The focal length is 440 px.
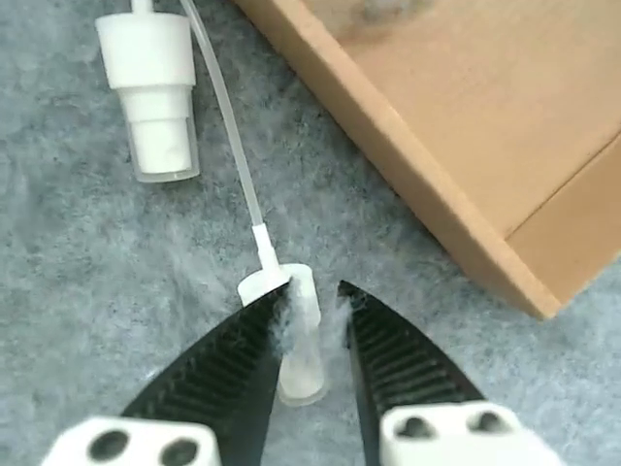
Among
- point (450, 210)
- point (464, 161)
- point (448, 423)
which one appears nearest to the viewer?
point (448, 423)

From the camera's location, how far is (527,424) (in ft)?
0.594

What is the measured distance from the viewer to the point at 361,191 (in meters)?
0.150

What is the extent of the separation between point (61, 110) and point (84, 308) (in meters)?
0.061

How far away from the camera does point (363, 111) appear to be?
0.103 meters

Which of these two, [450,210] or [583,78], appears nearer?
[450,210]

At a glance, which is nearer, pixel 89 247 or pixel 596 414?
pixel 89 247

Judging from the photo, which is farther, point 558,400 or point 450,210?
point 558,400

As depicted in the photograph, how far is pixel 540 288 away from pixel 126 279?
12.4 cm

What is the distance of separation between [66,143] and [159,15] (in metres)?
0.048

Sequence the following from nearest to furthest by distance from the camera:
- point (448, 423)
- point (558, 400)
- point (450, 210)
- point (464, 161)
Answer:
point (448, 423)
point (450, 210)
point (464, 161)
point (558, 400)

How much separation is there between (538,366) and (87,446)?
0.166m

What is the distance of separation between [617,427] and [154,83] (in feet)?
0.753

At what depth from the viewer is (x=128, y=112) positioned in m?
0.117

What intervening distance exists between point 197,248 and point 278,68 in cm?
6.3

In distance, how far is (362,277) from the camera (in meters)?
0.156

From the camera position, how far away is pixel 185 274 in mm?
144

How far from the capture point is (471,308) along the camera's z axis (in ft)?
0.545

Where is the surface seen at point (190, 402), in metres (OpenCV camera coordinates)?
(-0.024, 0.034, 0.088)

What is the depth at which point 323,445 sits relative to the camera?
0.540 ft

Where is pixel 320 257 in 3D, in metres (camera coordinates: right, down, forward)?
(0.003, 0.008, 0.152)

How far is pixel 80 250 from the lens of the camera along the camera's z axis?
0.137 meters

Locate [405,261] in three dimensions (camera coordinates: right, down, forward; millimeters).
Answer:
(34, 10, 158)
